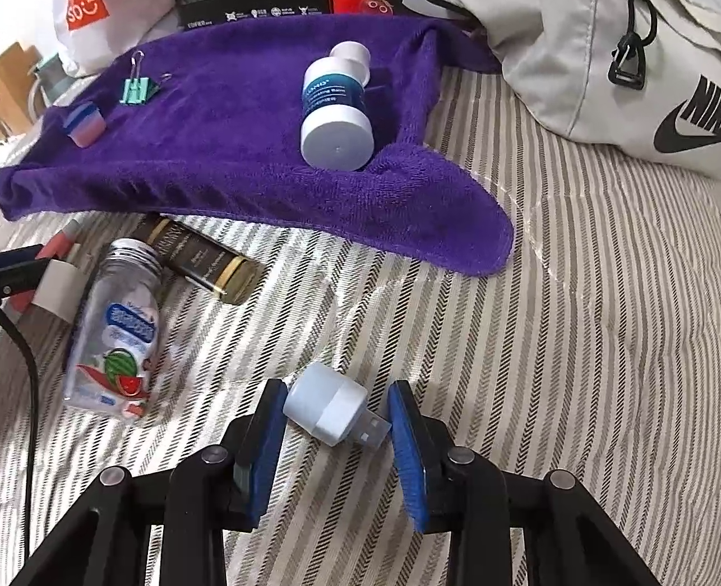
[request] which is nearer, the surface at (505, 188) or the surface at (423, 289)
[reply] surface at (423, 289)
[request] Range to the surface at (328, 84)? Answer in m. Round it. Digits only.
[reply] 0.16
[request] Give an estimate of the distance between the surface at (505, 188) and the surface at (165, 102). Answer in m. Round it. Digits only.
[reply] 0.27
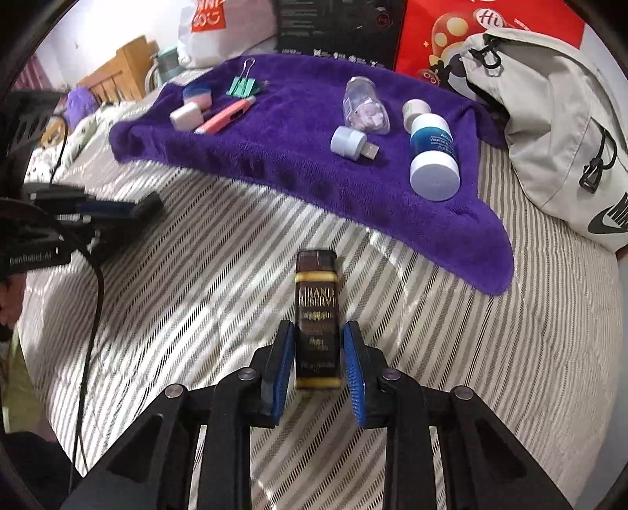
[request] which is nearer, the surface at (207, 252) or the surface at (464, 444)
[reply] surface at (464, 444)
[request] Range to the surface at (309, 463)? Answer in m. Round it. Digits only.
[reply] 0.09
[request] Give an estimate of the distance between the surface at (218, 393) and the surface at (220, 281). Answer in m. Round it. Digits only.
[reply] 0.08
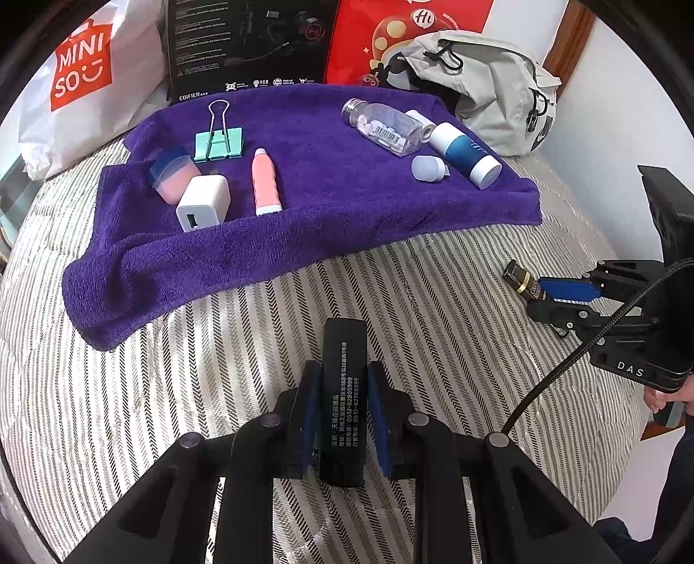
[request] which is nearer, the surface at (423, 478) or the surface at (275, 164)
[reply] surface at (423, 478)
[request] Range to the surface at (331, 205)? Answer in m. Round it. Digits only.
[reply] 0.13
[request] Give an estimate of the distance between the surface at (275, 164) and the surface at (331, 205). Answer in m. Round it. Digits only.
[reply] 0.10
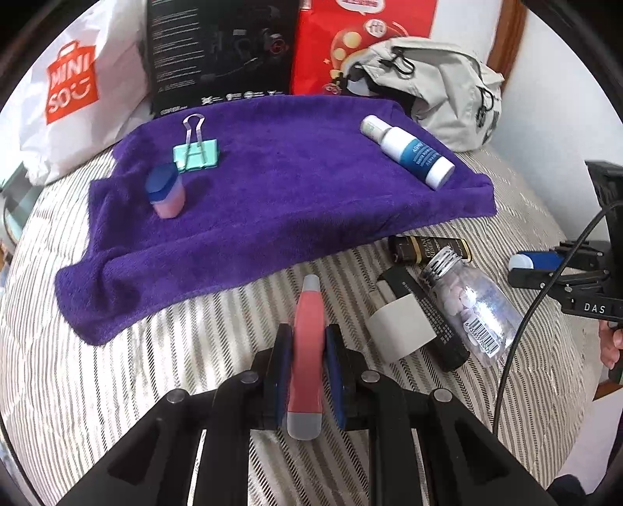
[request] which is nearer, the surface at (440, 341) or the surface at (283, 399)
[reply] surface at (283, 399)
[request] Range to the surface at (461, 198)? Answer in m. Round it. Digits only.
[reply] 0.17
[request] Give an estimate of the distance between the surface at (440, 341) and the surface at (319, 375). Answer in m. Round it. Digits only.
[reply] 0.08
